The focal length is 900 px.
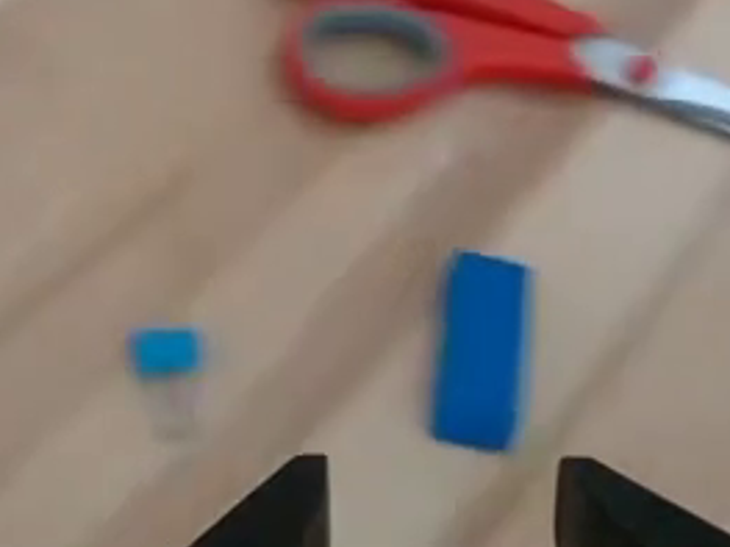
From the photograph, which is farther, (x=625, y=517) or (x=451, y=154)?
(x=451, y=154)

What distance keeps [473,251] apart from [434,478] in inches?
2.42

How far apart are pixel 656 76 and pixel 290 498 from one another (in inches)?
8.60

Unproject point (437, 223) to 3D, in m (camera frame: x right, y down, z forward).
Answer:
(0.019, -0.013, 0.237)

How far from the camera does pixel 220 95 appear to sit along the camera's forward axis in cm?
24.0

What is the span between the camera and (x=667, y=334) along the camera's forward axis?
23.9 centimetres

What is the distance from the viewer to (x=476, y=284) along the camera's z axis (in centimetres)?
22.4

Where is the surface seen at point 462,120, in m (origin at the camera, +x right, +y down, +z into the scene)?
(0.027, -0.042, 0.252)

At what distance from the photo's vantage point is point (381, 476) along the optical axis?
0.681 ft

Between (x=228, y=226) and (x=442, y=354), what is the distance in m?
0.062

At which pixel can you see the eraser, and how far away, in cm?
(481,348), 21.8 cm

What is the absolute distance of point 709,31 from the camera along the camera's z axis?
0.933ft

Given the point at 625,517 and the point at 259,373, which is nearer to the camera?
the point at 625,517

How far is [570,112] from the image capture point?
0.857 ft

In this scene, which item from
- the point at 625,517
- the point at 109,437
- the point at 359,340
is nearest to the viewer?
the point at 625,517

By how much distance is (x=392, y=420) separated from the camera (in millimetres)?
214

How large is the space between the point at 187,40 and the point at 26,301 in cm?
8.4

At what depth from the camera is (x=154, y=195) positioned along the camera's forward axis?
0.224 metres
